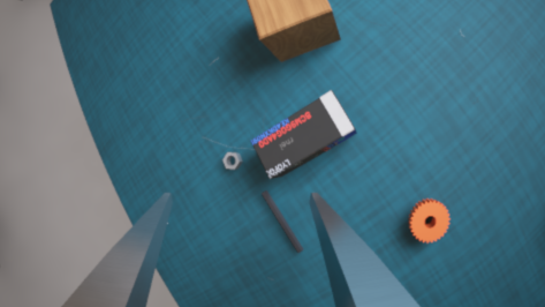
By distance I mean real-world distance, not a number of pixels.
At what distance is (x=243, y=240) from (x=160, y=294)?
3.999 feet

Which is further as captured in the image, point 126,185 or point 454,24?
point 126,185

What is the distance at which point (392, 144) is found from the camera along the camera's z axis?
0.662 feet

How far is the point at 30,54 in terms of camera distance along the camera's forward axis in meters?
1.711

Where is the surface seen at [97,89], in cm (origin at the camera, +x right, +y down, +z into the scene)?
(-20.4, -7.4, 30.1)

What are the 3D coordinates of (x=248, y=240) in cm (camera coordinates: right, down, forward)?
(-1.9, 7.0, 23.4)

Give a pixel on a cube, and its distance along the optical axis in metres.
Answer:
(290, 9), 0.175 metres

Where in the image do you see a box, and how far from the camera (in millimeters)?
(303,136), 193 millimeters

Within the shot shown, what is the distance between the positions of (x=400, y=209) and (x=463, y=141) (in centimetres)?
6.7

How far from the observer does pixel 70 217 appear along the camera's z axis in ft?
4.680

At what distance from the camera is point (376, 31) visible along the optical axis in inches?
8.10

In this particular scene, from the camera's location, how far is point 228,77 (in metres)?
0.244

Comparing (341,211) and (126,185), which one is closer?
(341,211)

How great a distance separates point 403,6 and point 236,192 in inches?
7.87

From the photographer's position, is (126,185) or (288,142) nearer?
(288,142)

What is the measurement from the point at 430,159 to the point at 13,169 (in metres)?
2.651

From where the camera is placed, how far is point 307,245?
21.9 cm

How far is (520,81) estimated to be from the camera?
0.551ft

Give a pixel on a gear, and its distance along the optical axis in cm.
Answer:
[436, 223], 17.8 cm

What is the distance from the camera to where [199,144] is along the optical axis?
0.825 feet

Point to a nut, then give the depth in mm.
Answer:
[228, 161], 239 mm
